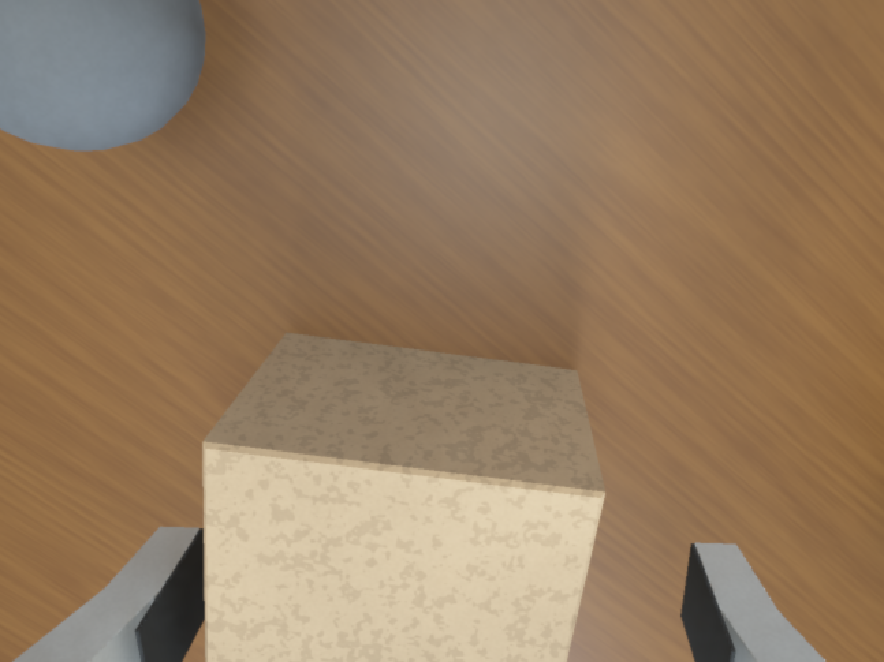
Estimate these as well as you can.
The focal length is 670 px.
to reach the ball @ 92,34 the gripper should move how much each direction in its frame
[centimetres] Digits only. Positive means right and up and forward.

-4.9, 10.7, -1.0

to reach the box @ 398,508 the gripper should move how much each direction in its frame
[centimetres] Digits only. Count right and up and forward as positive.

-0.6, 3.1, -1.9

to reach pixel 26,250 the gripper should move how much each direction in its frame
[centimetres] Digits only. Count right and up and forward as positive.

-9.6, 6.3, 2.8

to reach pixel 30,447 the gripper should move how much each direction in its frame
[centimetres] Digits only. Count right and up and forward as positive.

-10.6, 1.1, 2.8

